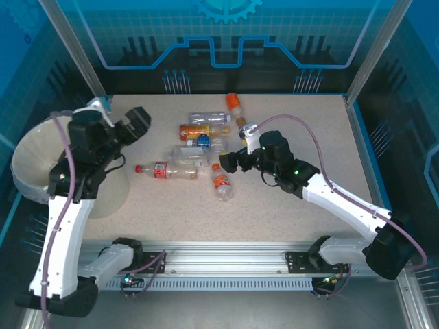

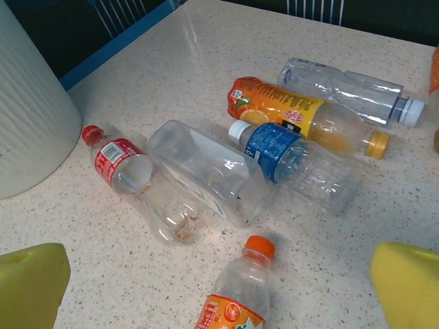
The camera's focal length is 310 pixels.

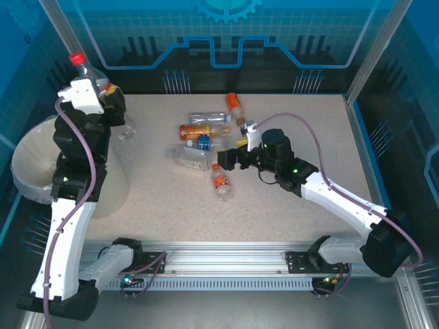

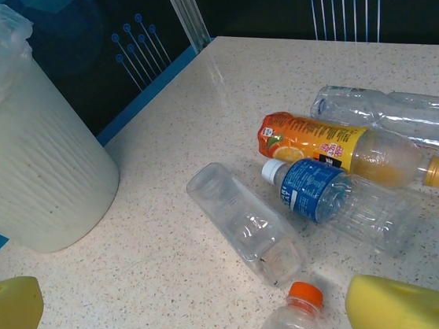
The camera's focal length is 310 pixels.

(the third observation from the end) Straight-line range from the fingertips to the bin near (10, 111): 40.2 cm.
